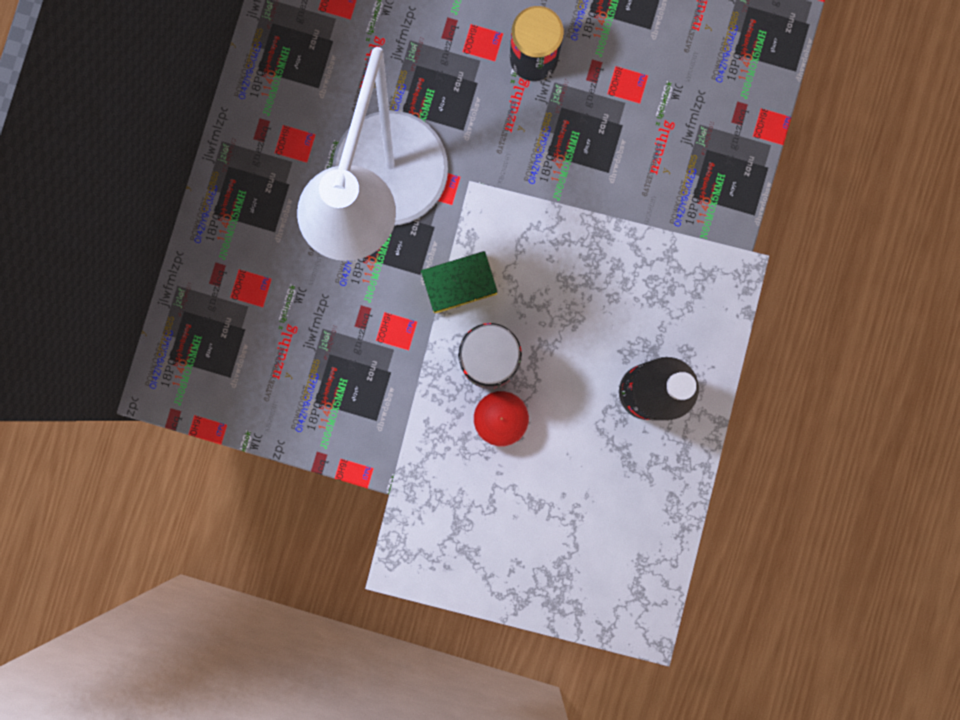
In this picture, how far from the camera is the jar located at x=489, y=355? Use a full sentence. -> The estimated depth of the jar located at x=489, y=355 from the camera is 1.52 m.
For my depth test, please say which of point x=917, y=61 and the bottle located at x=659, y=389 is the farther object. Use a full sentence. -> Looking at point x=917, y=61 and the bottle located at x=659, y=389, the one further back is point x=917, y=61.
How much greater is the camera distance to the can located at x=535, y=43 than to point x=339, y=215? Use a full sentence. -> Subtracting the depth of point x=339, y=215 from that of the can located at x=535, y=43 gives 0.31 m.
